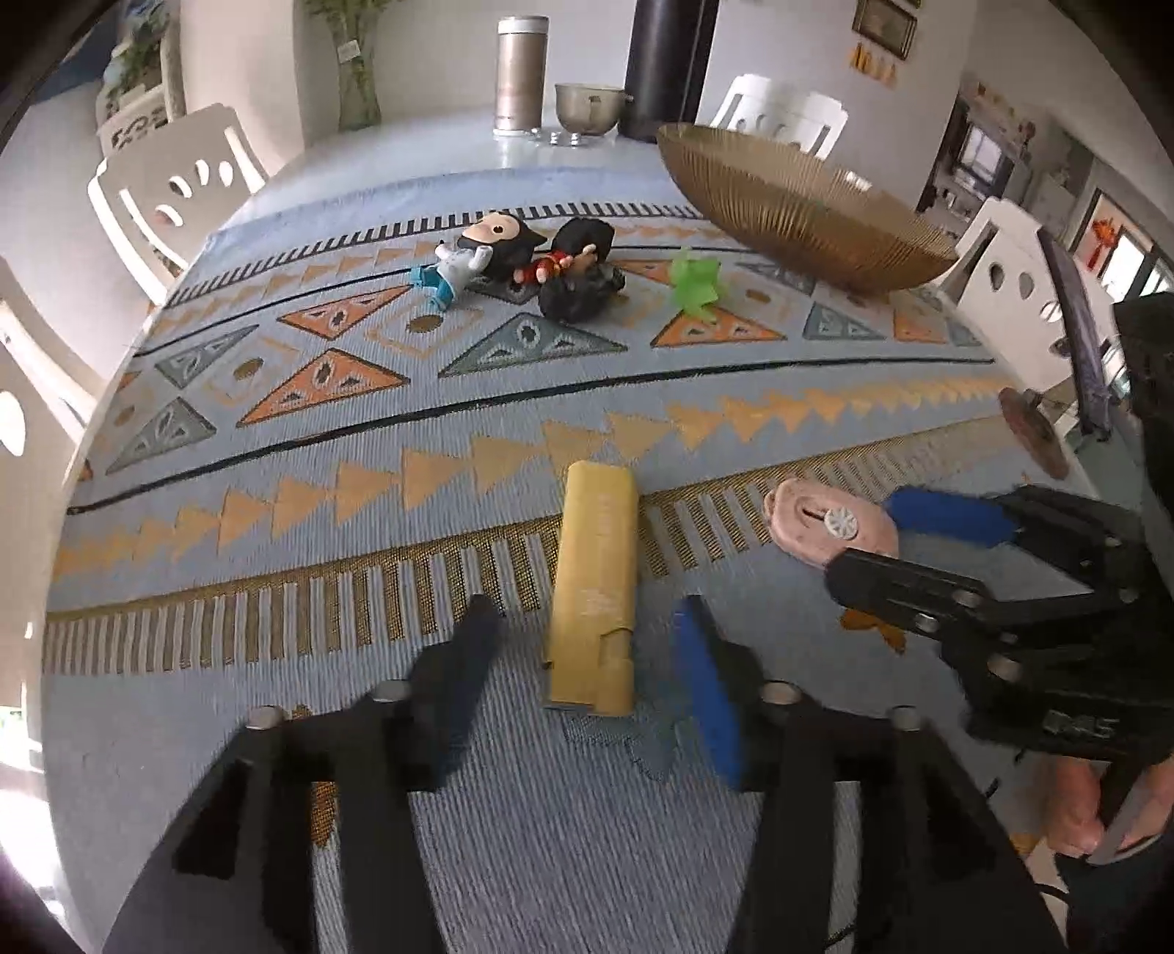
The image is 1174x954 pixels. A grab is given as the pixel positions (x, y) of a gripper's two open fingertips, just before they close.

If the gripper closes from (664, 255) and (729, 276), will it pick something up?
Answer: No

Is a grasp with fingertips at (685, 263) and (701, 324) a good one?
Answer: No

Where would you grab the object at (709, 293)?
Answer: [[632, 273], [751, 309]]

